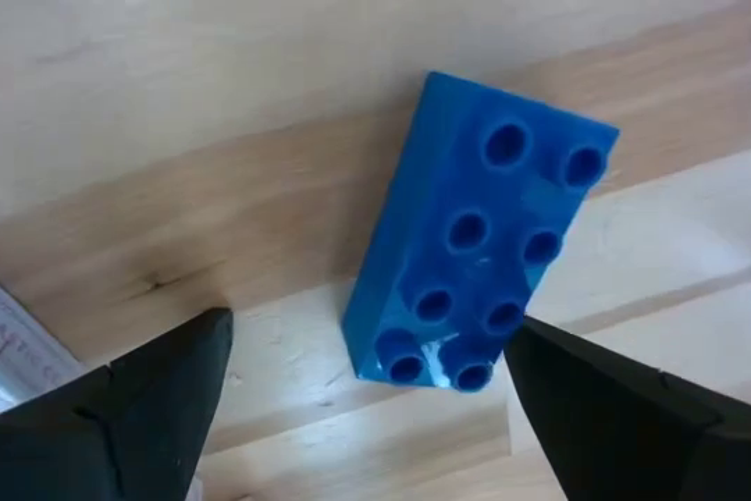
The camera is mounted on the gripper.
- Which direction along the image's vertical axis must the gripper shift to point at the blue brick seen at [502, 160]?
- Up
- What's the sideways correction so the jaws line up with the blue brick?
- Right by 1.9 centimeters
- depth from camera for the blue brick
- 7.5 centimeters
